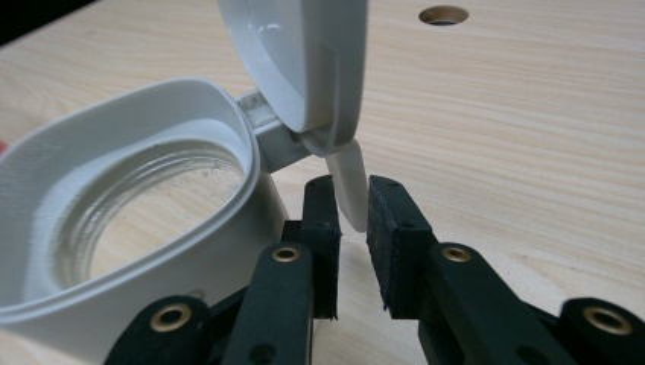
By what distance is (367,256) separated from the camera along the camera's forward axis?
176 mm

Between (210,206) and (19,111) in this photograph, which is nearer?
(210,206)

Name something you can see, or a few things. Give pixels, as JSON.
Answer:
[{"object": "white collar", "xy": [198, 98]}]

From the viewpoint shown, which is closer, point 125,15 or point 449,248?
point 449,248

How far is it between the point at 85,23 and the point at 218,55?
0.927 feet

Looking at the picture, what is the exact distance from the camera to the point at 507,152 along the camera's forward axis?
0.210 m

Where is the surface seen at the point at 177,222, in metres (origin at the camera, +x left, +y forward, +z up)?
(0.092, 0.209, -0.026)

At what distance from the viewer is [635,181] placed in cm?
18.4

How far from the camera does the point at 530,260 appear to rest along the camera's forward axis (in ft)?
0.534

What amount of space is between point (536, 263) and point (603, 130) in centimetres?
11.7

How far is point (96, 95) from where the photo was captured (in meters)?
0.333

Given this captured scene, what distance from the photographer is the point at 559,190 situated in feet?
0.612

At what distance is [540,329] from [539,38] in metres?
0.323

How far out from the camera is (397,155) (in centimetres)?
22.1

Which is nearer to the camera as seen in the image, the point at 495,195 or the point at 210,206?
the point at 495,195

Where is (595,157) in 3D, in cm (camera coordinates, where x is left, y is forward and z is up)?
(-16.5, 19.8, 1.5)

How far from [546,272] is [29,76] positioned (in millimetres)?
531

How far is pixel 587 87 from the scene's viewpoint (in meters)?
0.240
